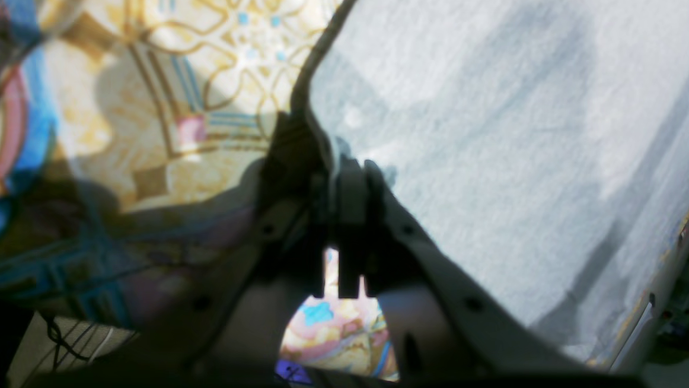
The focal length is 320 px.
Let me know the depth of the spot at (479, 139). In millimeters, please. 164 mm.
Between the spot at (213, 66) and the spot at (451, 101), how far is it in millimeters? 100 mm.
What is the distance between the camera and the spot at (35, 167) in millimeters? 83 mm.
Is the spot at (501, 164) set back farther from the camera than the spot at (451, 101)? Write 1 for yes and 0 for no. 1
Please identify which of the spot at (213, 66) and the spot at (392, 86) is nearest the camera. The spot at (213, 66).
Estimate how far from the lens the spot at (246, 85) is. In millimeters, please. 107 mm.
